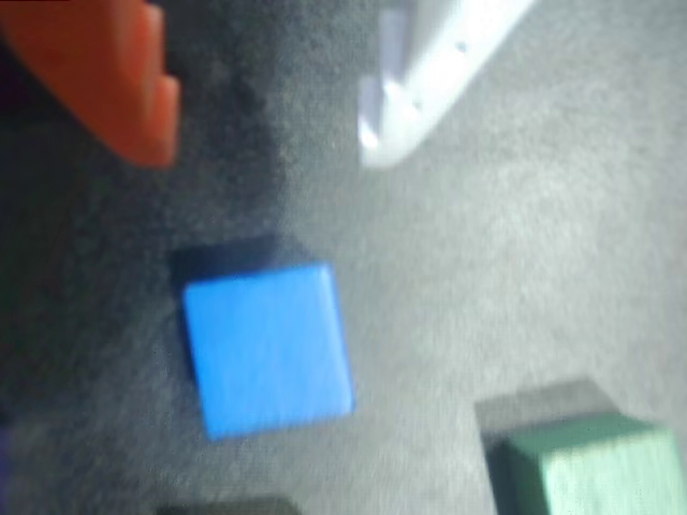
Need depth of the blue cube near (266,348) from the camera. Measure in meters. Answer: 0.111 m
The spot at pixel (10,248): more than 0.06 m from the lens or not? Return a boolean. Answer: true
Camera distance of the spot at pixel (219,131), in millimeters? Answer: 125 mm
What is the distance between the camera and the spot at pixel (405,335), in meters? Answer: 0.123 m
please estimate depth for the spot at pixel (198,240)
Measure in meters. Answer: 0.125 m
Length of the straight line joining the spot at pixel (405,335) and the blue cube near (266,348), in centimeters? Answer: 2.6 cm
